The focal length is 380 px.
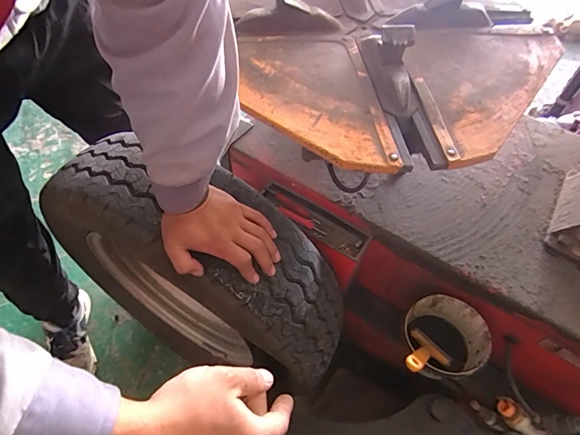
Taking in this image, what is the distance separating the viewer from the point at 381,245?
0.651m

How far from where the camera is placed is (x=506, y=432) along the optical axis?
2.068 ft

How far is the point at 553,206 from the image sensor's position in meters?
0.681

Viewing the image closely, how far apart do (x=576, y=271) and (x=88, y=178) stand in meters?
0.759

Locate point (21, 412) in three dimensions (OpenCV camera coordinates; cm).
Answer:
(-16.0, 11.6, 22.4)

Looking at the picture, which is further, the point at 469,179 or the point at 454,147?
the point at 469,179

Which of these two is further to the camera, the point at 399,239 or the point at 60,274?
the point at 60,274

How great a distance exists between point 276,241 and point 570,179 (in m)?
0.552

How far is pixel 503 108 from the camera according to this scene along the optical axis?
1.773 feet

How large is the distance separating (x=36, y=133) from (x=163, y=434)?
4.966 feet

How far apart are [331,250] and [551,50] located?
1.551ft

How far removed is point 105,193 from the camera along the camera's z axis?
0.539 m

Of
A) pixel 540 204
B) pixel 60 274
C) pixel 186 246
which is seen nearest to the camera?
pixel 186 246

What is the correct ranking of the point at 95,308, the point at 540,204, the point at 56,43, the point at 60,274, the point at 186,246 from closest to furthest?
1. the point at 186,246
2. the point at 56,43
3. the point at 540,204
4. the point at 60,274
5. the point at 95,308

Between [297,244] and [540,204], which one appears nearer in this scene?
[297,244]

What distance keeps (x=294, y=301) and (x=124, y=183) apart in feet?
0.987

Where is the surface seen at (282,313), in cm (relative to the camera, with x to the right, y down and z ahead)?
(-1.2, 13.8, 55.1)

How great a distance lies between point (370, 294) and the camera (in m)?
0.767

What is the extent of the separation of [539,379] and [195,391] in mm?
613

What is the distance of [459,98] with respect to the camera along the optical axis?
1.772ft

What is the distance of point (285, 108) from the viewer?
520mm

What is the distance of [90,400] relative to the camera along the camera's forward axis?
249 millimetres

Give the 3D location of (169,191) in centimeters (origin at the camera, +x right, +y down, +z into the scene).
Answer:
(-15.3, -3.2, 48.0)
